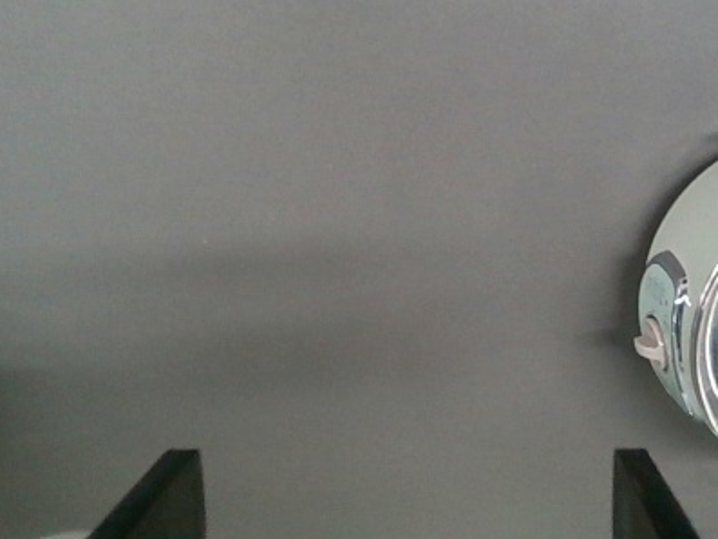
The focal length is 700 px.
The camera depth at point (176,462) is 15.3 cm.
The camera depth at point (525,122) is 53.3 cm.
The camera depth at point (628,397) is 59.7 cm.
The camera depth at point (444,498) is 65.2 cm.
